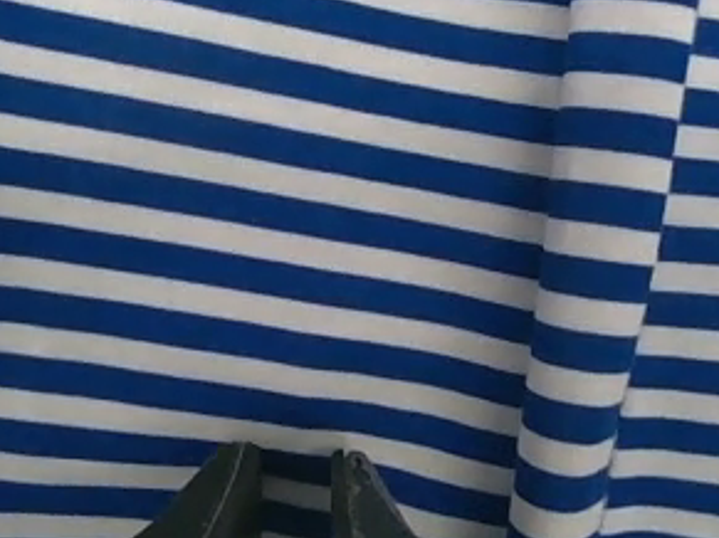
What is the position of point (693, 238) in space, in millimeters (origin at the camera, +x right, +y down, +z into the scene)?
(53, -5, 155)

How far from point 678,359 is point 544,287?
0.031 meters

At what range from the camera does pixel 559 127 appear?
5.64 inches

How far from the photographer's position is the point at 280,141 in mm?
144

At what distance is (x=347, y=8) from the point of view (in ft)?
0.467

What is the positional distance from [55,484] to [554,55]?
101mm

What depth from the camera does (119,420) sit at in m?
0.145

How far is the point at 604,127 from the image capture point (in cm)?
13.8

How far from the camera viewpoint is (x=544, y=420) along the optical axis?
14.5cm

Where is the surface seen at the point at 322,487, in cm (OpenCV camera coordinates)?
(-0.6, 3.5, 15.3)

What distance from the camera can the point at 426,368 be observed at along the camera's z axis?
0.501 ft

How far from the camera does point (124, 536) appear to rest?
15.0cm

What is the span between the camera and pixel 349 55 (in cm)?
14.3

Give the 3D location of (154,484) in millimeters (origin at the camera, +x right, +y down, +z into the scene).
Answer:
(-32, 34, 148)

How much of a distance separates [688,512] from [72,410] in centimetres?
10.4

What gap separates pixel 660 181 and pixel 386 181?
4.0 cm

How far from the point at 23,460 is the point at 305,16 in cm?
7.8

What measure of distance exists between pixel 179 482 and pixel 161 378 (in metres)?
0.017
